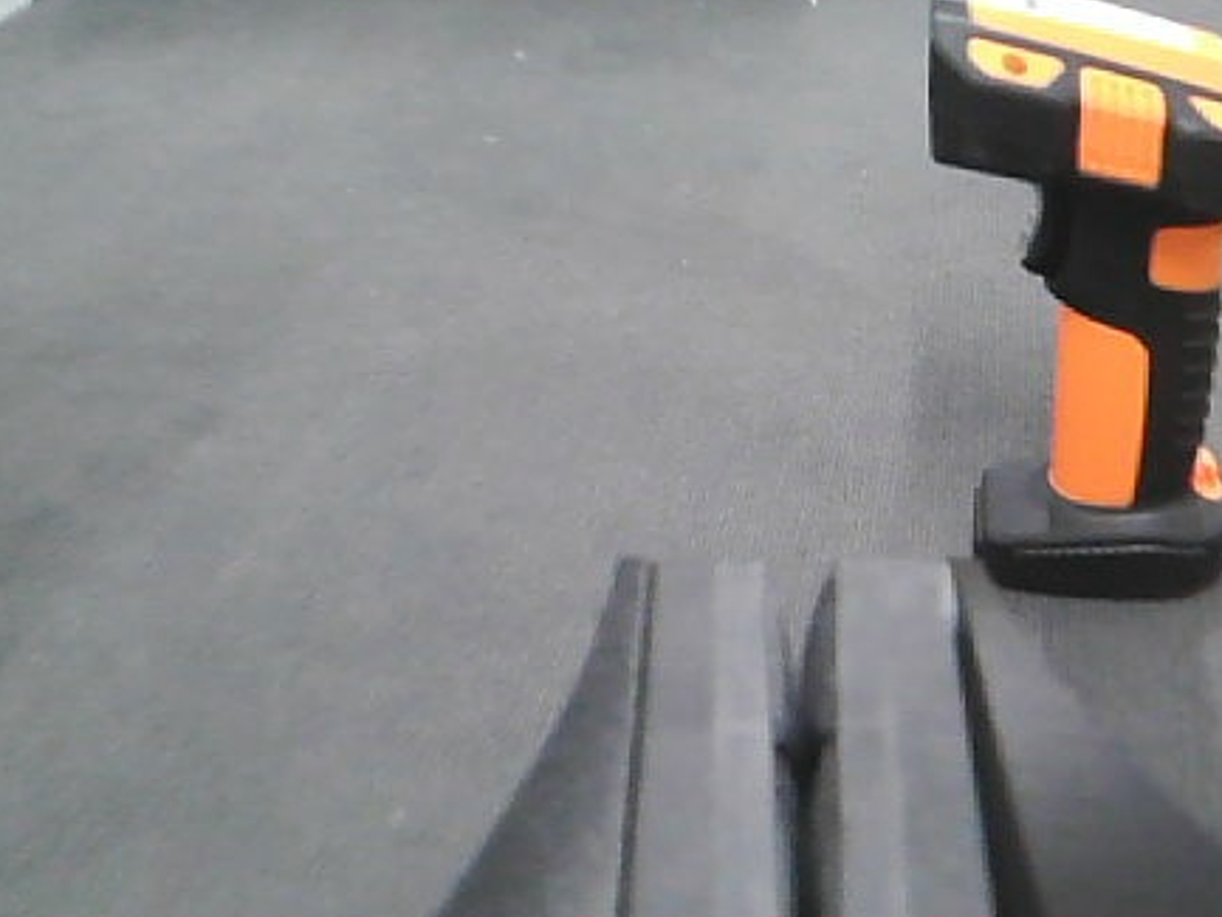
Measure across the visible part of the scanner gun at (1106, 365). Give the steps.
True size ≈ 17.6 cm
Edges: (1098, 597), (1119, 8)
Size in the image = √((1119 − 1098)² + (597 − 8)²) = 589 px
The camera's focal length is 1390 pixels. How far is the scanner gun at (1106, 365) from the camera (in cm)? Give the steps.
Depth = focal length × true size / size in the image = 1390 × 17.6 / 589 = 41.5 cm
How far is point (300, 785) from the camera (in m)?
0.377
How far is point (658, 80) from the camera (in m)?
0.797
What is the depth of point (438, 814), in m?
0.367
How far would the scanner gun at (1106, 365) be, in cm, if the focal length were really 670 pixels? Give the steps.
Depth = focal length × true size / size in the image = 670 × 17.6 / 589 = 20.0 cm
